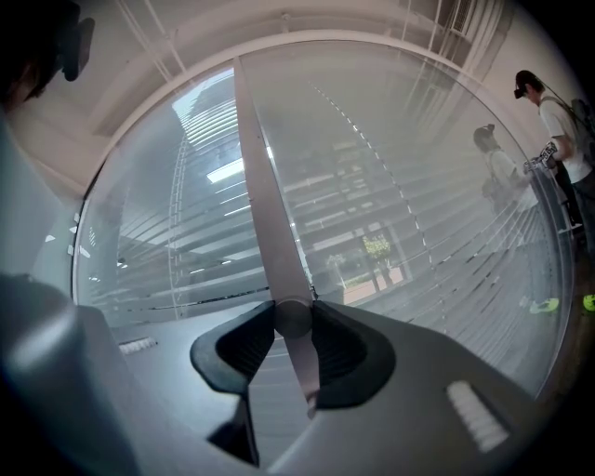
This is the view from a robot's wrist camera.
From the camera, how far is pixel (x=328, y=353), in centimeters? 7.2
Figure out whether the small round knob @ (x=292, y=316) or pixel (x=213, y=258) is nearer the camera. small round knob @ (x=292, y=316)
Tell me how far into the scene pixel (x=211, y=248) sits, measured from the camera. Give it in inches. 6.6
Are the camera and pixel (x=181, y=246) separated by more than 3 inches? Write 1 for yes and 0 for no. 1
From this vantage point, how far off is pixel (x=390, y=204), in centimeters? 15.6
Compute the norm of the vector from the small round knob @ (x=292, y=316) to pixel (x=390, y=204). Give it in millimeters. 168
